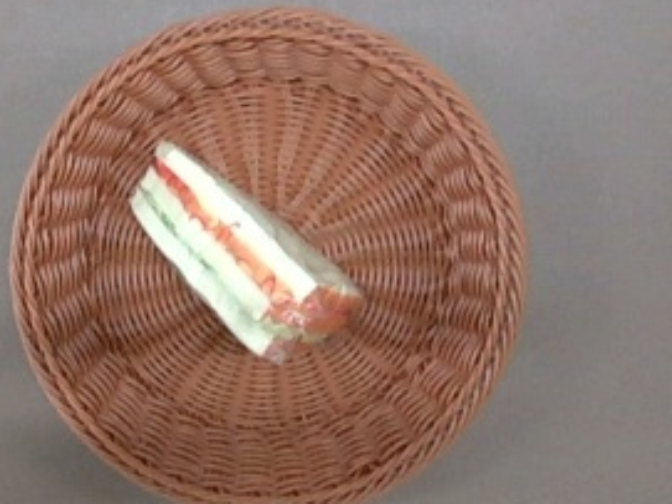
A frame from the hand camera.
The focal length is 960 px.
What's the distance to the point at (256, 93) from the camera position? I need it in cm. About 56.9 cm
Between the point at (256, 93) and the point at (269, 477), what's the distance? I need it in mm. About 230 mm
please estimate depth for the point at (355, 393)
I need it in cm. About 59.8 cm
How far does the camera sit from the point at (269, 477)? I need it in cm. About 57.7 cm
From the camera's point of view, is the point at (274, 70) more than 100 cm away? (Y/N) N
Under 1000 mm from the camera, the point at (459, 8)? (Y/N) Y
